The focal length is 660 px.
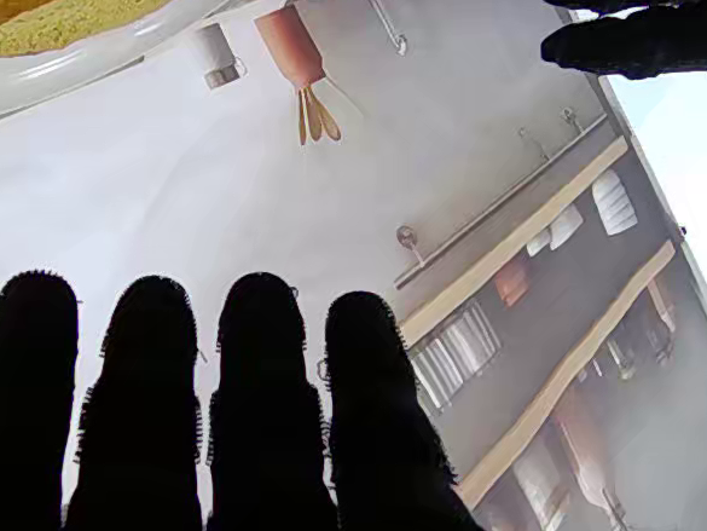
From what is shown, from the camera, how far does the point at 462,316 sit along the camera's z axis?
0.955 meters

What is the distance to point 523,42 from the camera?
1.150 meters

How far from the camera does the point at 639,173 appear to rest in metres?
1.296

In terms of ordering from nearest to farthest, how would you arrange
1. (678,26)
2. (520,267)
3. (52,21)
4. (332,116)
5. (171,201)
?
(678,26)
(52,21)
(171,201)
(332,116)
(520,267)

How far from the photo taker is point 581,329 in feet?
3.654

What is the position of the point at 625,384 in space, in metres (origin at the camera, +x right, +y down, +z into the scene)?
(0.443, 0.193, 1.155)

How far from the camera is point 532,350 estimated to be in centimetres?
103.1

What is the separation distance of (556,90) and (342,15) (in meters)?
0.456

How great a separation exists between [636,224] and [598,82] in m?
0.269

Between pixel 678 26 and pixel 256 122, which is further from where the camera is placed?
pixel 256 122

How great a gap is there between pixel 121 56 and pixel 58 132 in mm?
217

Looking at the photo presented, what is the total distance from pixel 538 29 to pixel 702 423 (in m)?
0.767

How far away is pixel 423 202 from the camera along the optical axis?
3.110 ft

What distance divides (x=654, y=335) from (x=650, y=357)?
0.137 feet

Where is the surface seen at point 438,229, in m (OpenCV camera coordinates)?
(0.116, -0.053, 0.955)

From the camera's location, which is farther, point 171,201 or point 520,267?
point 520,267

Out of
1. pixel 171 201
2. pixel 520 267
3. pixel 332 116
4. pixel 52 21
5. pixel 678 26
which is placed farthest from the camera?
pixel 520 267

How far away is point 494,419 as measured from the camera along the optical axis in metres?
0.959

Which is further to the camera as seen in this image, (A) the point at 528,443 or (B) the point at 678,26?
(A) the point at 528,443

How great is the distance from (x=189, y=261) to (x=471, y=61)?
594 millimetres

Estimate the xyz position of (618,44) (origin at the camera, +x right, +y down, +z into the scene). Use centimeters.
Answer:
(10.2, -8.7, 26.7)

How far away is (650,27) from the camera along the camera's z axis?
264mm

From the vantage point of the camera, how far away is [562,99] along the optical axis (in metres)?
1.187
